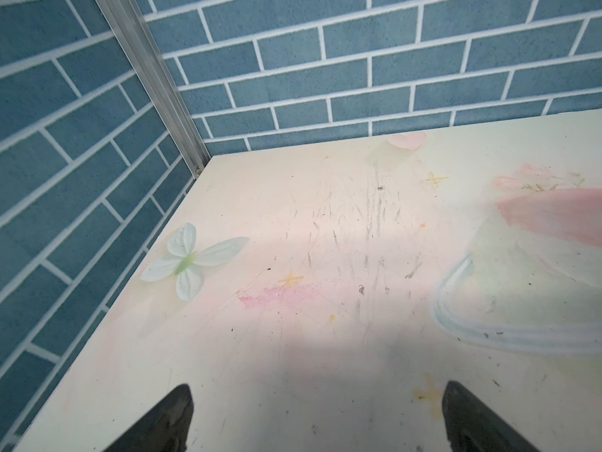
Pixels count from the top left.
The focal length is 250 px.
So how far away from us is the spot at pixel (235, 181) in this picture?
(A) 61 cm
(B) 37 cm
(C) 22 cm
B
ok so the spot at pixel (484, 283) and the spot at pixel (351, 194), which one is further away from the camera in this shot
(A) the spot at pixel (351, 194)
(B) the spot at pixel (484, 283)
A
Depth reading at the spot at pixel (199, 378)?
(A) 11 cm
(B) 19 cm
B
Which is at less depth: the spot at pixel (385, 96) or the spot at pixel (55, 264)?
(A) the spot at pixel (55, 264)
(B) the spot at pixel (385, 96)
A
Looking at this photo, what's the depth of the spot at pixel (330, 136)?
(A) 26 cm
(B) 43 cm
B
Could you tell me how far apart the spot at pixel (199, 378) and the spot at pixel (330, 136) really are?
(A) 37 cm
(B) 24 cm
A
